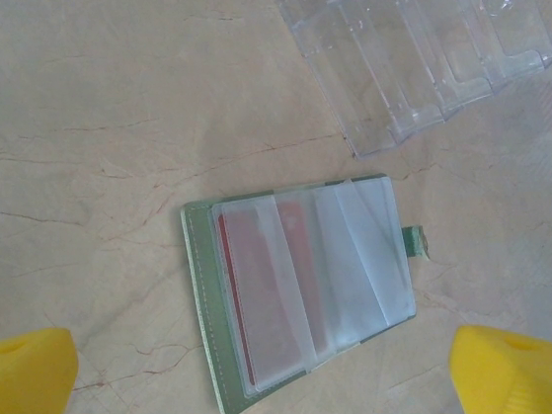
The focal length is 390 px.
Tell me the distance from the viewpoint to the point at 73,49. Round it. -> 17 centimeters
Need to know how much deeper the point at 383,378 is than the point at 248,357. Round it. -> 7 centimeters
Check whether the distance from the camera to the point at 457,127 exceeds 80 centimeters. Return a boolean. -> False
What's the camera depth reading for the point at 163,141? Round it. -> 19 centimeters
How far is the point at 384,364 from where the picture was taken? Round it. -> 26 centimeters
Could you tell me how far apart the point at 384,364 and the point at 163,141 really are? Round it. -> 20 centimeters
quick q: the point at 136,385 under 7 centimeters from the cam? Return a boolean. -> False
